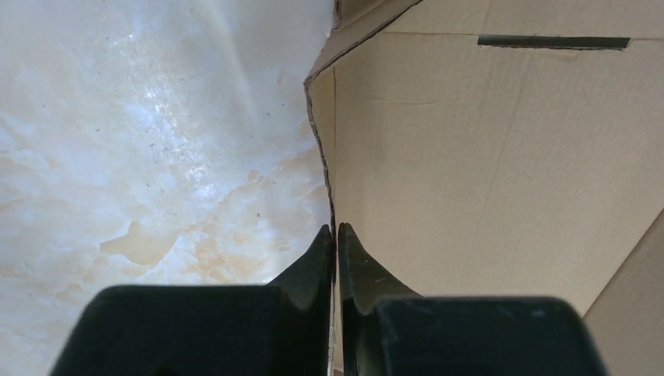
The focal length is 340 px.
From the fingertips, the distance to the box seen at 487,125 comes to 3.7 inches.
